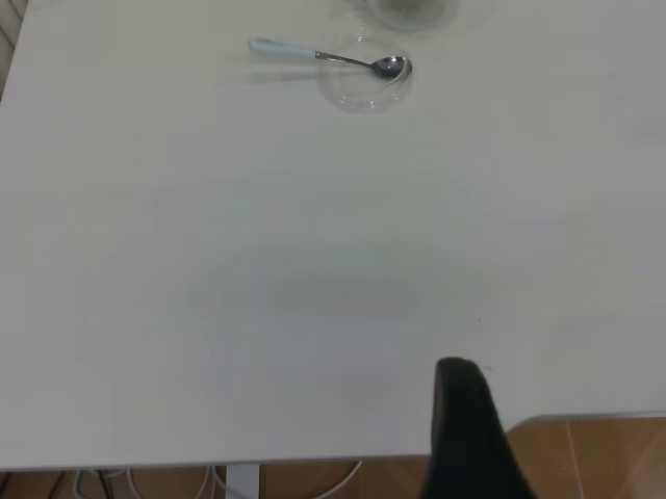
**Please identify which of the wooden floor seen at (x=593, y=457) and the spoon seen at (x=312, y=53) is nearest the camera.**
It's the spoon.

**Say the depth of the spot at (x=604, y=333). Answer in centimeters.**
I'd say 47.4 cm.

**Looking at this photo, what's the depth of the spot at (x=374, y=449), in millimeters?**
442 mm or so.

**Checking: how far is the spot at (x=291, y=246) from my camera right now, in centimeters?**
51.3 cm or so.

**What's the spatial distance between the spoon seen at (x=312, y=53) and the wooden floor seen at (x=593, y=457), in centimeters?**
About 98.5 cm, straight-line.

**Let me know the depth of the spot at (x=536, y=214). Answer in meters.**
Somewhere near 0.520 m.

